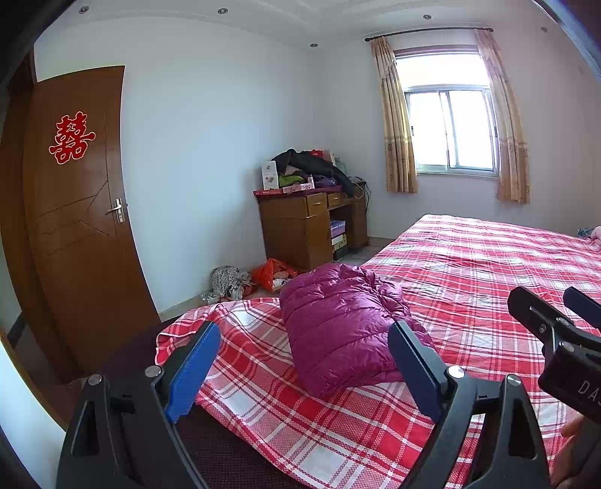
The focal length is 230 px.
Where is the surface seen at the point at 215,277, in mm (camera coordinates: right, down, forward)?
(-725, 149, 1816)

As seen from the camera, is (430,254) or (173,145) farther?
(173,145)

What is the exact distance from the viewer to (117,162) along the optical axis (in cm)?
100.1

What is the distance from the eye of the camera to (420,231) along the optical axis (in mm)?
1121

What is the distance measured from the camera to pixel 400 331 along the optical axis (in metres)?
0.094

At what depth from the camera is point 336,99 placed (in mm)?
2372

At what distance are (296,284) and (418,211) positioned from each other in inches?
90.86

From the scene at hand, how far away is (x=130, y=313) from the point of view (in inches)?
48.30

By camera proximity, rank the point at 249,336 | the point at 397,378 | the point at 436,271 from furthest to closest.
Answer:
the point at 436,271, the point at 249,336, the point at 397,378

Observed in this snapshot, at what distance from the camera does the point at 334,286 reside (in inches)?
17.40

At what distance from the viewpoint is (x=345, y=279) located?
0.464m

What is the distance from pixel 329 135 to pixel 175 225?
2142 mm

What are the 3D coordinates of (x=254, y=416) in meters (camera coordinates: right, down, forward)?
(-0.069, 0.220, 0.267)

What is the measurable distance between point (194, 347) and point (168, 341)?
0.433 m

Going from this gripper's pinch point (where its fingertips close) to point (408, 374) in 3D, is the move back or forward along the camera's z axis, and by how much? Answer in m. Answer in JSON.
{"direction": "back", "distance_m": 0.049}

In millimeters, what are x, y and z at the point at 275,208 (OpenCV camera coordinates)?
(-253, -461, 2027)

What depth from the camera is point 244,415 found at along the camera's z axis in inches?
10.56

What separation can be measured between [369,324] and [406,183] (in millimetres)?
2292

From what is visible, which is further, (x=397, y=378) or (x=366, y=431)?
(x=397, y=378)

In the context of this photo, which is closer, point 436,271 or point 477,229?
point 436,271

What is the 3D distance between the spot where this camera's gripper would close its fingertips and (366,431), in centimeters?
22.1

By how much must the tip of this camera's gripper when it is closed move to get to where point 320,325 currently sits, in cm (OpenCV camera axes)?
(2.7, 6.5, 20.7)

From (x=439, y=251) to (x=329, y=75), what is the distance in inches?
109.63

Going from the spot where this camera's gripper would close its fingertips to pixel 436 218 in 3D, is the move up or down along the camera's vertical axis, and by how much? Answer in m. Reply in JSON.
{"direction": "up", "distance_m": 0.310}

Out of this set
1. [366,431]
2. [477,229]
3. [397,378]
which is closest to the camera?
[366,431]

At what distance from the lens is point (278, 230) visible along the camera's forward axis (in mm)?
2084

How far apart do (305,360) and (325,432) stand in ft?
0.355
